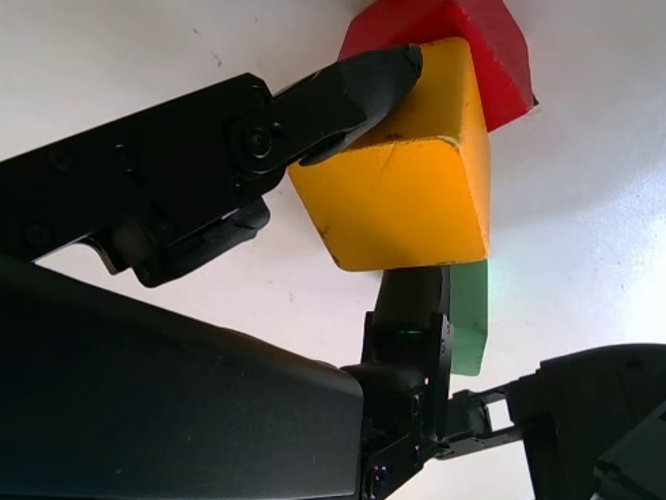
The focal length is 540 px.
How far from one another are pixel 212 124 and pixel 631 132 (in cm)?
19.1

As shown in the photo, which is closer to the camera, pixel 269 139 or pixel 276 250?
pixel 269 139

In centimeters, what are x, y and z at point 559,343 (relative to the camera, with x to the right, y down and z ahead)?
(13.8, 5.7, 32.8)

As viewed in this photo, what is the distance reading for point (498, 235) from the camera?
27.4 centimetres

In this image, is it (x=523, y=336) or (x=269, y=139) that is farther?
(x=523, y=336)

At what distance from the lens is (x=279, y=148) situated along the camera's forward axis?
0.314 feet

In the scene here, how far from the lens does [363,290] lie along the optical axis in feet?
1.087

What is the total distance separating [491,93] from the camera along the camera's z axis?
0.166 metres

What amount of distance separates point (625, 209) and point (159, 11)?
222 millimetres

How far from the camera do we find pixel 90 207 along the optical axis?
0.254 feet

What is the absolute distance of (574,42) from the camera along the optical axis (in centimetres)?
19.5

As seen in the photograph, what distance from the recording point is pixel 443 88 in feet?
0.426

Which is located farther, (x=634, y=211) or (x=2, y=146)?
(x=2, y=146)

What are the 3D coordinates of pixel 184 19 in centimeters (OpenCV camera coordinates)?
(-6.2, -9.6, 22.0)

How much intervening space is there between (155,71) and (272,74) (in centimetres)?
5.7

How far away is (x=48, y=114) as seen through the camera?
0.278 m

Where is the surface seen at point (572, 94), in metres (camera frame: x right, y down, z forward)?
(0.094, -0.061, 0.210)

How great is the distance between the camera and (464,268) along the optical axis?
0.932 feet

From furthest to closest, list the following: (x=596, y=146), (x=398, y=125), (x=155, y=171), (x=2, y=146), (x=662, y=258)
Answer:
(x=2, y=146) > (x=662, y=258) > (x=596, y=146) > (x=398, y=125) > (x=155, y=171)

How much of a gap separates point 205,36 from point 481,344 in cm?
19.4

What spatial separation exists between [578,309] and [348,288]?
132 mm

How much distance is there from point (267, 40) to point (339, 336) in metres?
0.218

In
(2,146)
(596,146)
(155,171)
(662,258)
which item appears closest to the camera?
(155,171)
